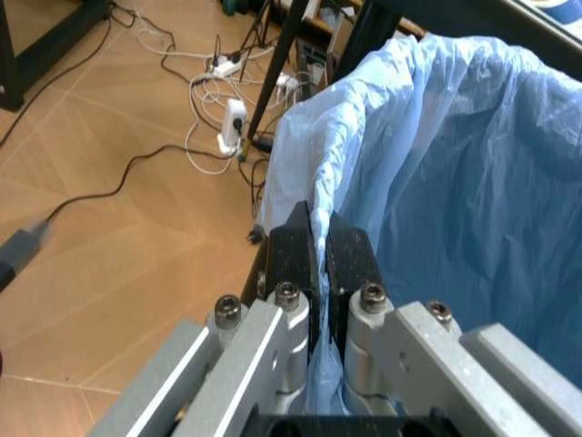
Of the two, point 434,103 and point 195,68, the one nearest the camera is point 434,103.
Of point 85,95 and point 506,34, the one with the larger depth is point 85,95.
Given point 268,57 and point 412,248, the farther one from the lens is point 268,57.
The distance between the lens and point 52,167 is 904mm.
